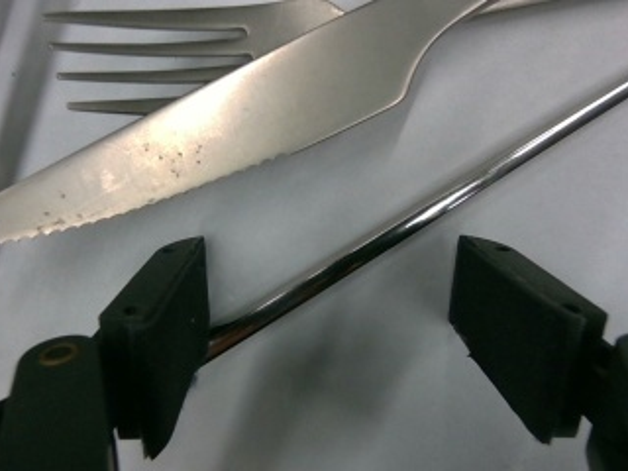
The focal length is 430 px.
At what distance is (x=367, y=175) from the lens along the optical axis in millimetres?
103

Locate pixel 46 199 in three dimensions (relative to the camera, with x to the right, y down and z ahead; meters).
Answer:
(-0.051, -0.007, 0.078)

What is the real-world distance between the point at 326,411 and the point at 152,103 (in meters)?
0.09

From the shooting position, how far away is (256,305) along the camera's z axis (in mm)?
105

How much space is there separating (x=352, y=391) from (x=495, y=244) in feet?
0.17

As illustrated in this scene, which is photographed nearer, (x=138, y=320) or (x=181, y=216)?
(x=138, y=320)

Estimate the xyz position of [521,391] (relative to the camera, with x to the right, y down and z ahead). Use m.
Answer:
(0.035, 0.026, 0.072)

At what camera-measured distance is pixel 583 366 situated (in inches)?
2.53

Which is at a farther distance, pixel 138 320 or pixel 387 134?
pixel 387 134

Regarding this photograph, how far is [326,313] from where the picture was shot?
106 millimetres

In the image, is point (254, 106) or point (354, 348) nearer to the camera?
point (254, 106)

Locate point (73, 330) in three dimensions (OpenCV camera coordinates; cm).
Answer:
(-6.0, 2.4, 10.3)

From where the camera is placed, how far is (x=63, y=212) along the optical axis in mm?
79

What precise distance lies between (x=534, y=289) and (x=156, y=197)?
0.226 ft

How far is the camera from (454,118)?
0.335 feet

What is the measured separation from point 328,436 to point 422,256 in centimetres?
5.2

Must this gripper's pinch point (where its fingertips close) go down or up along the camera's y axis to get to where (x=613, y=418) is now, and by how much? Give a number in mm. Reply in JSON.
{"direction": "down", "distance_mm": 18}

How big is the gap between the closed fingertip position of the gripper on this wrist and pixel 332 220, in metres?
0.01

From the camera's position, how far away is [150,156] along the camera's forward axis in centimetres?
8.0

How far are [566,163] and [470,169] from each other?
0.02 meters

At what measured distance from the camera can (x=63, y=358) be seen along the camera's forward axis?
6.1cm

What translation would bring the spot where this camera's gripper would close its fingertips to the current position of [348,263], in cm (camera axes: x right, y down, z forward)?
(0.3, -0.1, -0.9)

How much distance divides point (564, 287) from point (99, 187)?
8.4cm

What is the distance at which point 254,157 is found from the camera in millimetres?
82

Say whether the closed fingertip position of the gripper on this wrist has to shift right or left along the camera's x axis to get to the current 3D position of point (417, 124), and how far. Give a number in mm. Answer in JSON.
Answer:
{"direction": "right", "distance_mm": 19}
